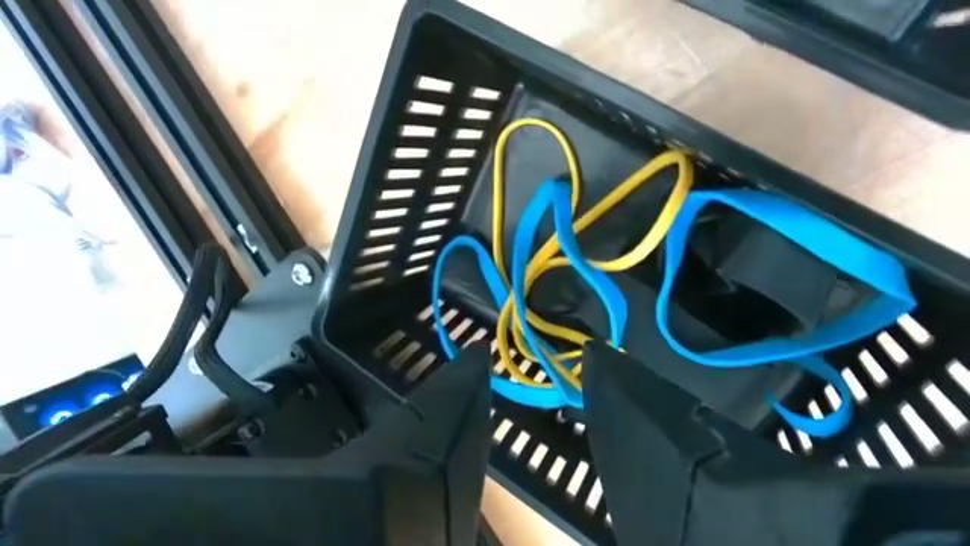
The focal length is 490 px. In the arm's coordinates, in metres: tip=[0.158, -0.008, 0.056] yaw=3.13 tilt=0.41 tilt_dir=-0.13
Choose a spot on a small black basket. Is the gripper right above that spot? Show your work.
Small black basket: pixel (473, 76)
Going straight down, the gripper lands at: (597, 281)
Gap right in the picture ≈ -0.035 m
Gap up in the picture ≈ 0.064 m
Picture right, in the arm's axes = (cos(yaw), sin(yaw)) = (cos(3.13), sin(3.13)) = (-1.000, 0.012)
Picture up, in the arm's axes = (-sin(yaw), cos(yaw)) = (-0.012, -1.000)
Move = gap right × picture right + gap up × picture up = -0.035 × (-1.000, 0.012) + 0.064 × (-0.012, -1.000) = (0.034, -0.064) m
New position = tip + move = (0.158, -0.008) + (0.034, -0.064) = (0.192, -0.072) m
Length of the move = √(0.034² + (-0.064)²) = 0.072 m
Lined up (within 0.02 m)? 0.072 ≥ 0.02, so no
